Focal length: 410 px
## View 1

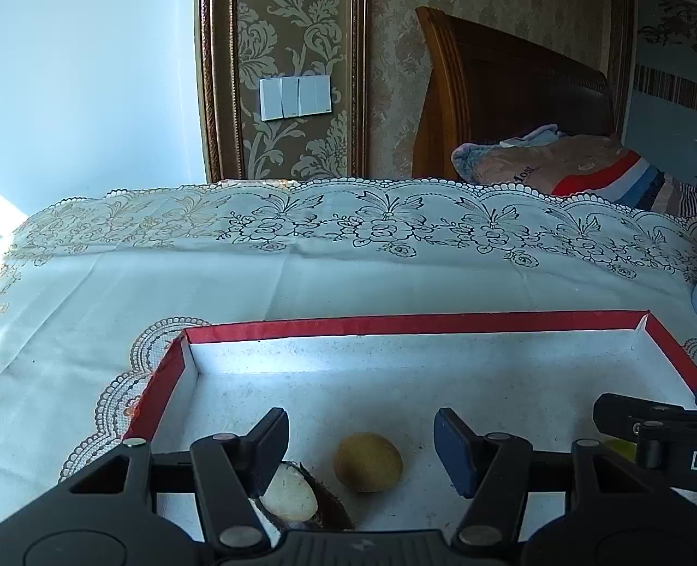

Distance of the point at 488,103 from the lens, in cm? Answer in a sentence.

I'd say 111.5 centimetres.

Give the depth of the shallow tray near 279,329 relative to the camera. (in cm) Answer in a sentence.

It's 22.5 centimetres away.

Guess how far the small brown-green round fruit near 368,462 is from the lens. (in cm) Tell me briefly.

16.2 centimetres.

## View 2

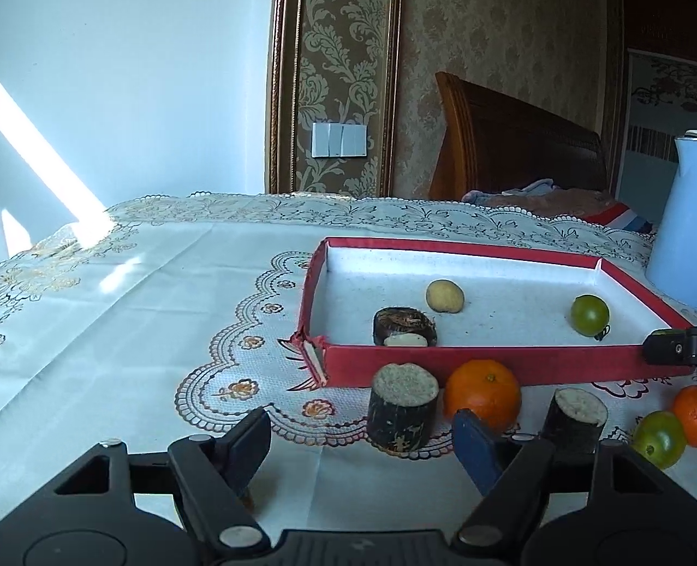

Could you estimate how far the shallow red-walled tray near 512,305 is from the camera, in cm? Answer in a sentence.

The shallow red-walled tray near 512,305 sits about 34.4 centimetres away.

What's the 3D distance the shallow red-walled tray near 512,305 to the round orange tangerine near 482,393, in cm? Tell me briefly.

Roughly 17.7 centimetres in a straight line.

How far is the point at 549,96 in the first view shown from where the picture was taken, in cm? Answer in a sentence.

I'd estimate 141.3 centimetres.

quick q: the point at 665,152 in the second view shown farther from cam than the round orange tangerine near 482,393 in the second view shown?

Yes

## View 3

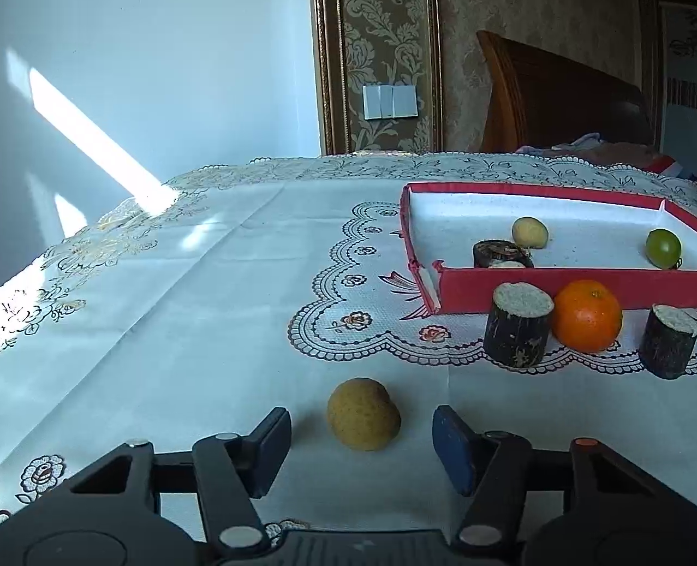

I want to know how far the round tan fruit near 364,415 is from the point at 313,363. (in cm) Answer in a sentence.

My estimate is 6.7 centimetres.

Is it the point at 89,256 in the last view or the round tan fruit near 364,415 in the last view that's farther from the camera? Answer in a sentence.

The point at 89,256 in the last view, it's more distant.

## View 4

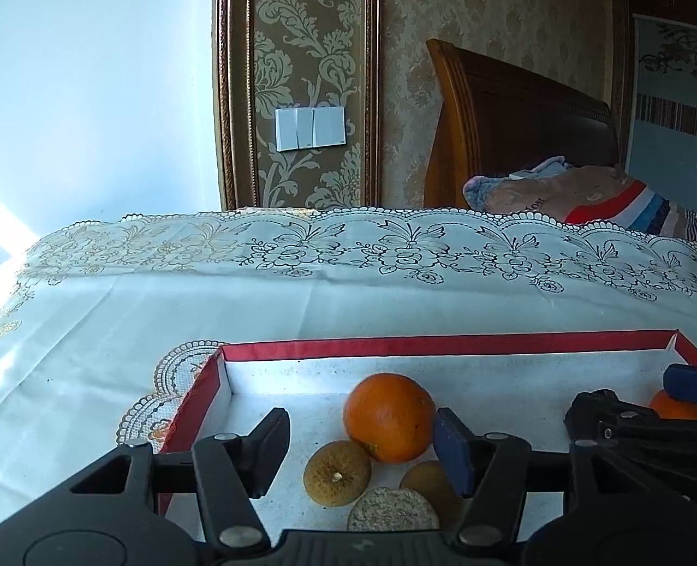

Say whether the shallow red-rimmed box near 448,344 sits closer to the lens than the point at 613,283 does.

Yes

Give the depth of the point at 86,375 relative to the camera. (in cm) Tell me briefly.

Estimated at 24.0 centimetres.

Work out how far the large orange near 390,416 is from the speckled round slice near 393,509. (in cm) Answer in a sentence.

They're about 5.0 centimetres apart.

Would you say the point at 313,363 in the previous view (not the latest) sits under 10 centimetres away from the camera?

No

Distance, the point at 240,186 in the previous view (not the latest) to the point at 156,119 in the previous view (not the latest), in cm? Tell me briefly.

Somewhere around 40.5 centimetres.

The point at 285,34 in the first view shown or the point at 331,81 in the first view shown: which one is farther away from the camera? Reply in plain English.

Looks like the point at 331,81 in the first view shown.

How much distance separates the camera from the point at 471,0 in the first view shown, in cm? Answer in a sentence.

The camera is 106.9 centimetres from the point at 471,0 in the first view shown.

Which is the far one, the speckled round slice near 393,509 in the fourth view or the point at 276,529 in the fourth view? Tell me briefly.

Probably the point at 276,529 in the fourth view.

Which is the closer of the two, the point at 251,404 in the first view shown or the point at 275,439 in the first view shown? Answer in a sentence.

The point at 275,439 in the first view shown is closer.

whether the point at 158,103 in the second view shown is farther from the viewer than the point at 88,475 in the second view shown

Yes

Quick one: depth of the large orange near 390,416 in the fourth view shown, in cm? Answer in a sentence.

It's 17.1 centimetres away.

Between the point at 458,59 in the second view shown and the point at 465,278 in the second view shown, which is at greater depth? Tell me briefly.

the point at 458,59 in the second view shown

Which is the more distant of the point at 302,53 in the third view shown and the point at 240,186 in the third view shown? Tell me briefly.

The point at 302,53 in the third view shown.

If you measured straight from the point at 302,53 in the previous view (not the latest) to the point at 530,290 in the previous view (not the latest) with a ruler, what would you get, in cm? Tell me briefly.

Around 86.2 centimetres.

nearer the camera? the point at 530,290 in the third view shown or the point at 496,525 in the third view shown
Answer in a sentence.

The point at 496,525 in the third view shown is in front.

